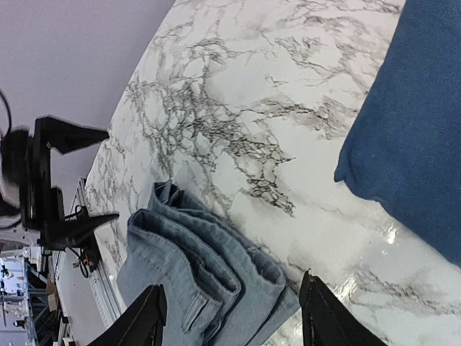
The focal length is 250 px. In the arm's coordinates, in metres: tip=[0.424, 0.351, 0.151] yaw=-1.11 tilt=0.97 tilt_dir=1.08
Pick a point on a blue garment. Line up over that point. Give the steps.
Blue garment: pixel (400, 158)
Where the gripper would land: (330, 262)
Error right in the image ≈ 0.073 m
Error up in the image ≈ 0.075 m
Image right, in the arm's axes = (cos(yaw), sin(yaw)) = (cos(-1.11), sin(-1.11)) = (0.445, -0.896)
Image up, in the arm's axes = (-sin(yaw), cos(yaw)) = (0.896, 0.445)
Move = error right × image right + error up × image up = 0.073 × (0.445, -0.896) + 0.075 × (0.896, 0.445) = (0.100, -0.032) m
Target = tip + move = (0.424, 0.351) + (0.100, -0.032) = (0.524, 0.319) m
Distance to move = √(0.100² + (-0.032)²) = 0.105 m
Lined up before moving (within 0.02 m)? 0.105 ≥ 0.02, so no
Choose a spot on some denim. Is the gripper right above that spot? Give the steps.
Denim: pixel (167, 255)
Where the gripper would land: (330, 262)
Error right in the image ≈ -0.174 m
Error up in the image ≈ 0.007 m
Image right, in the arm's axes = (cos(yaw), sin(yaw)) = (cos(-1.11), sin(-1.11)) = (0.445, -0.896)
Image up, in the arm's axes = (-sin(yaw), cos(yaw)) = (0.896, 0.445)
Move = error right × image right + error up × image up = -0.174 × (0.445, -0.896) + 0.007 × (0.896, 0.445) = (-0.071, 0.159) m
Target = tip + move = (0.424, 0.351) + (-0.071, 0.159) = (0.353, 0.510) m
Distance to move = √((-0.071)² + 0.159²) = 0.174 m
Lined up (within 0.02 m)? 0.174 ≥ 0.02, so no
